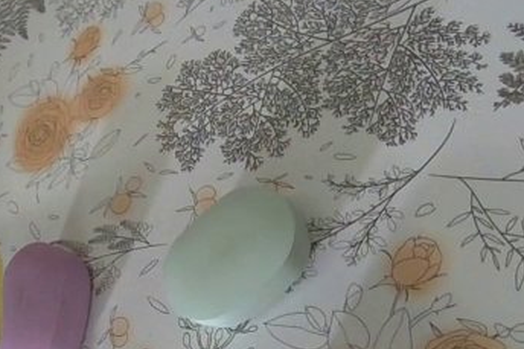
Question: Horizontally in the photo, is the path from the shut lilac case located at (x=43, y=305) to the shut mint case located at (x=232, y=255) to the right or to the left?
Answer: right

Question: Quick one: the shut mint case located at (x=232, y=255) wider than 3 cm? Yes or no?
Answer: Yes

